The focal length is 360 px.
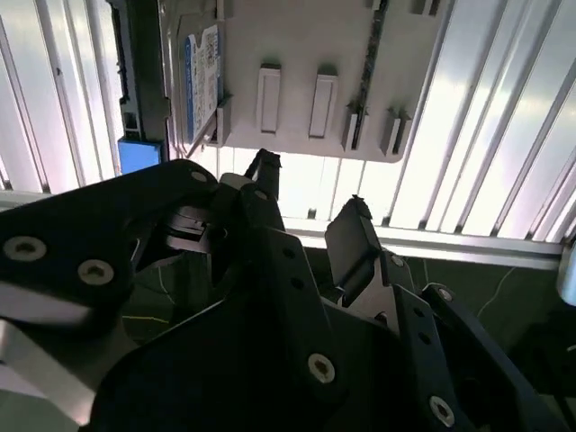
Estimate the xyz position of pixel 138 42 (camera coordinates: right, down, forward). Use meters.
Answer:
(-0.064, -0.074, 0.152)

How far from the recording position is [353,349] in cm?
7.9

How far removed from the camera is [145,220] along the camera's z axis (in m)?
0.084

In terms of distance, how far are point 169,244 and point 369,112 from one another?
254 mm

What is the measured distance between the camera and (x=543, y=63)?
0.293 meters

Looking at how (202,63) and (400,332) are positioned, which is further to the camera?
(202,63)

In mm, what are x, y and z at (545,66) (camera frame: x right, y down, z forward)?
(217, -124, 294)

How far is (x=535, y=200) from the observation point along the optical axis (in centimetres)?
36.1

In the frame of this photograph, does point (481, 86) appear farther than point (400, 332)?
Yes

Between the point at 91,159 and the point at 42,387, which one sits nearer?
the point at 42,387

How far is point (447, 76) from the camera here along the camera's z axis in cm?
30.2

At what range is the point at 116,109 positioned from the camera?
0.325 m

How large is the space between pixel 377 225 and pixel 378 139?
0.334 ft

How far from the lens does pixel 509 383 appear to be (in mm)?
85

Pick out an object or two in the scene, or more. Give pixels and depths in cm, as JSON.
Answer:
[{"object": "plate", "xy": [297, 36], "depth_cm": 28.1}, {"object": "disk", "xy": [202, 76], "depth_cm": 22.7}]

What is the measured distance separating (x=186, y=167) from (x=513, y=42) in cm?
30.5

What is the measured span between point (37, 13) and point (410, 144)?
33.5 cm

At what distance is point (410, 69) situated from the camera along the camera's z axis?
11.54 inches
